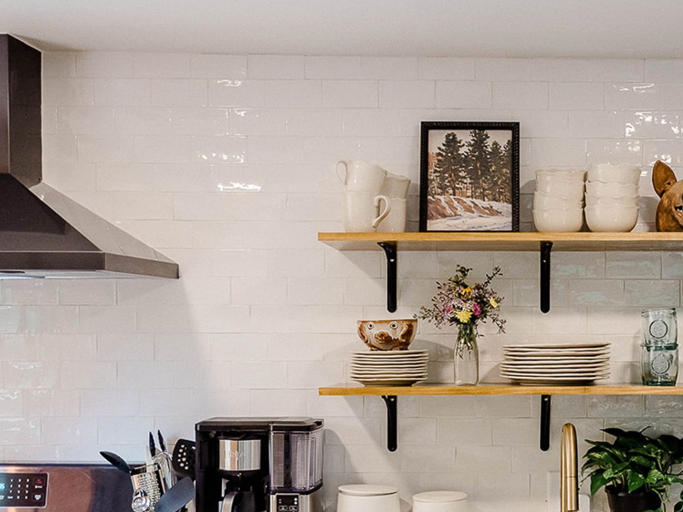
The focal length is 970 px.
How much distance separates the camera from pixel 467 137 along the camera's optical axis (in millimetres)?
2704

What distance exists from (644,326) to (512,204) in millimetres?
487

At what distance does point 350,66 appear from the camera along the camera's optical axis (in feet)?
9.24

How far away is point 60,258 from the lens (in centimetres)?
231

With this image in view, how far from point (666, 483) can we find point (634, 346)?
0.42 m

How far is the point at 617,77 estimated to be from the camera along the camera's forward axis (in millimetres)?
2734

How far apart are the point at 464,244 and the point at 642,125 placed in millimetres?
621

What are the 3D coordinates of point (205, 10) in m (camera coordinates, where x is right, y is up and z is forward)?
(-0.32, 0.59, 2.48)

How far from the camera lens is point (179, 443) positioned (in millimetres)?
2682

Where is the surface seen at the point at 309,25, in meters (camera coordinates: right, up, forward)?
(-0.08, 0.58, 2.56)

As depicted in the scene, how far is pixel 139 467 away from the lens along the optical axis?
8.82ft

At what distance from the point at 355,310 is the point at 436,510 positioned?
24.1 inches

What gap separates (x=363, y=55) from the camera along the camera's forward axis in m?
2.81

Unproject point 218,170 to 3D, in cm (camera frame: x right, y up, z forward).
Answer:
(-34, 24, 284)

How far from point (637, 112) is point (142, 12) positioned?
135 cm

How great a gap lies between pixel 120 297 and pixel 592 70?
1.49m

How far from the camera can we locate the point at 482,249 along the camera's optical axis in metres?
2.72

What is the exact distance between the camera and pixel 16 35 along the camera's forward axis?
2768 millimetres
